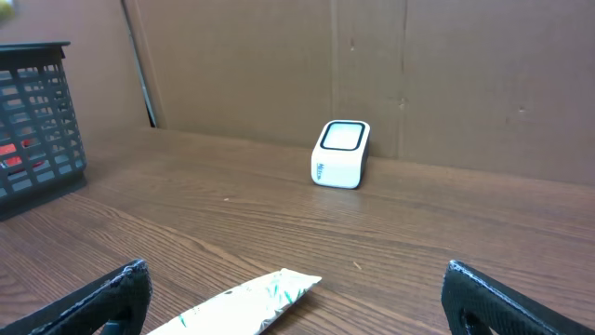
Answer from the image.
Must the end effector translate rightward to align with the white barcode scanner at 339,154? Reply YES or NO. YES.
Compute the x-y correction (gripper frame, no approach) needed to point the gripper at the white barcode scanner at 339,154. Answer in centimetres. It's 7.5 cm right and 12.7 cm down in the gripper's frame.
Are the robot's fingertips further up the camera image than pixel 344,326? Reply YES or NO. YES.
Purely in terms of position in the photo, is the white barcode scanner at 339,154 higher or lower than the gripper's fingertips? In the photo, the white barcode scanner at 339,154 appears higher than the gripper's fingertips.
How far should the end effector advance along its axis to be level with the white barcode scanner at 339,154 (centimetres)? About 41.2 cm, forward only.
